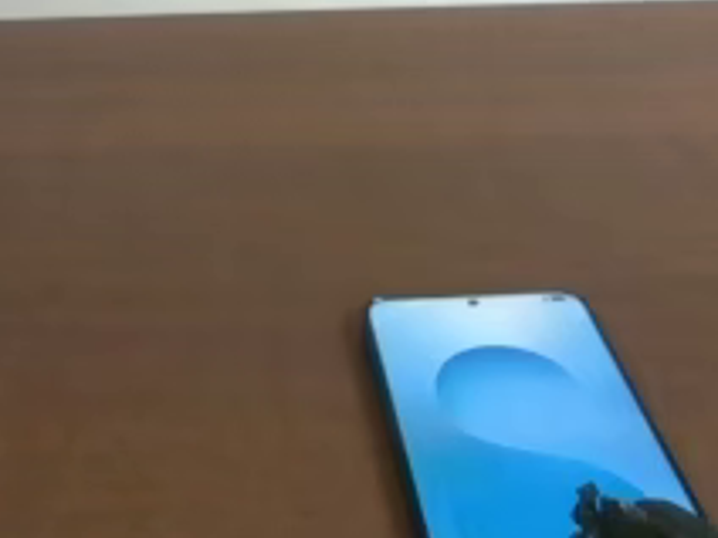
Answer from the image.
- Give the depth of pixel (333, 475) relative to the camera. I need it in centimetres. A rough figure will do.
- 34 centimetres
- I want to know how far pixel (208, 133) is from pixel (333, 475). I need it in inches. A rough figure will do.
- 8 inches
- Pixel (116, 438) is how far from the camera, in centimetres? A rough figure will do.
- 34 centimetres
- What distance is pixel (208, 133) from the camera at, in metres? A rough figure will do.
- 0.50 metres
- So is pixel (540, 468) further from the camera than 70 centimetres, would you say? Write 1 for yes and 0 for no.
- 0
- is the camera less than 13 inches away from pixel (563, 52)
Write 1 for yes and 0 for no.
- 0
